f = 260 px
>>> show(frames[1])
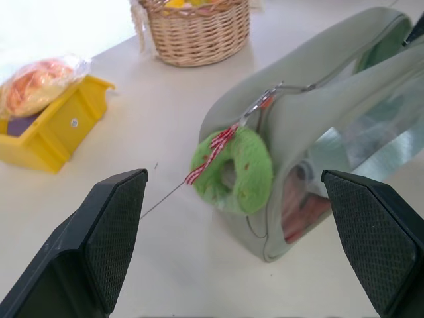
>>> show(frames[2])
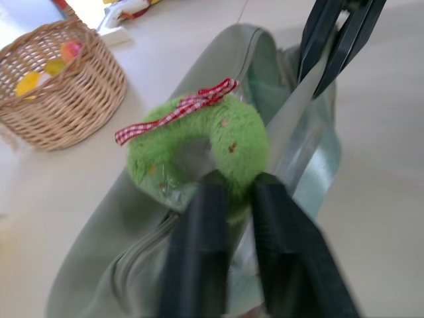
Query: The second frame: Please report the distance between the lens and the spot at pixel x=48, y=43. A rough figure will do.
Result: Approximately 44 centimeters
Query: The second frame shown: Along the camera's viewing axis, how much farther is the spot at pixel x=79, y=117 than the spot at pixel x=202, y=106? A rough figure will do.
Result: Approximately 26 centimeters
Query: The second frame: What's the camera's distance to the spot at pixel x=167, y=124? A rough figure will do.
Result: Approximately 11 centimeters
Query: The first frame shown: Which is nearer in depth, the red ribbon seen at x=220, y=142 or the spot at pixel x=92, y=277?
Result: The spot at pixel x=92, y=277
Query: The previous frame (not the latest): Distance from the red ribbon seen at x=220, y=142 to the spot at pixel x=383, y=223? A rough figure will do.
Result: Approximately 11 centimeters
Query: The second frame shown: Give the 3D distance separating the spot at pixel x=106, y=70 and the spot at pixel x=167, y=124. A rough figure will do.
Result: Approximately 33 centimeters
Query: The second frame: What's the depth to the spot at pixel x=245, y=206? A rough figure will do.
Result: Approximately 9 centimeters
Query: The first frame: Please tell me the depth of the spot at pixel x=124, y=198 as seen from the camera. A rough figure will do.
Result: Approximately 8 centimeters
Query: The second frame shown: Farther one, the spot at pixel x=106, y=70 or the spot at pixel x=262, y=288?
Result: The spot at pixel x=106, y=70
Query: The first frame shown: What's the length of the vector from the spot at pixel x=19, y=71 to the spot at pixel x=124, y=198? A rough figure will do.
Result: Approximately 35 centimeters
